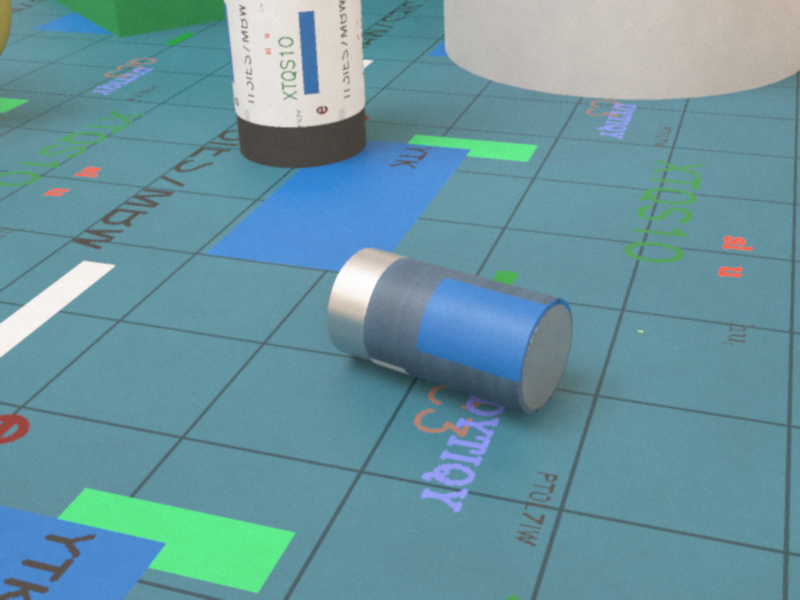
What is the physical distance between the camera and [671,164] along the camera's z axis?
0.359 meters

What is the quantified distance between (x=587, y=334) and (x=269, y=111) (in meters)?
0.150

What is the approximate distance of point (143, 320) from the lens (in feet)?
0.894

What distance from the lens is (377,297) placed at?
234mm

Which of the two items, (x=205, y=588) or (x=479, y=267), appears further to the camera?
(x=479, y=267)

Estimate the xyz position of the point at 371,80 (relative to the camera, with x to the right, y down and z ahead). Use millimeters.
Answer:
(-12, -95, 454)

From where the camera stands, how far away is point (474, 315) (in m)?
0.223

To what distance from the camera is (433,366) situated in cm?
22.9

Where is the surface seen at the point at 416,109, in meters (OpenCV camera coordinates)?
(0.007, -0.076, 0.417)

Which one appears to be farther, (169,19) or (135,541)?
(169,19)

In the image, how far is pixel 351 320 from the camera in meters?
0.238

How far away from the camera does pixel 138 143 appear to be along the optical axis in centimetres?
39.1

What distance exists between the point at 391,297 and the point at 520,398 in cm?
3.7

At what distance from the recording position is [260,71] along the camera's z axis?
35.1 centimetres

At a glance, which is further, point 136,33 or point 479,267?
point 136,33

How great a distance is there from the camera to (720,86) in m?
0.422

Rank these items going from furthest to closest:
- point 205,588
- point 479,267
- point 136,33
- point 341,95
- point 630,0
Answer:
point 136,33 > point 630,0 > point 341,95 > point 479,267 > point 205,588

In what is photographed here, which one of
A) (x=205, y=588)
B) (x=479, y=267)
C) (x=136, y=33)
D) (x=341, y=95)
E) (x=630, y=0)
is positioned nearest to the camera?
(x=205, y=588)

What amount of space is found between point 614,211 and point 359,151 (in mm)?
99

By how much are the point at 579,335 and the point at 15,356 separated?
0.139m

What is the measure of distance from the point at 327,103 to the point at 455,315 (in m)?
0.153

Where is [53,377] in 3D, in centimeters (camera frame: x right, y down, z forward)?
(-8.2, 1.8, 24.9)

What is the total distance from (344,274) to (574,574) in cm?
8.8
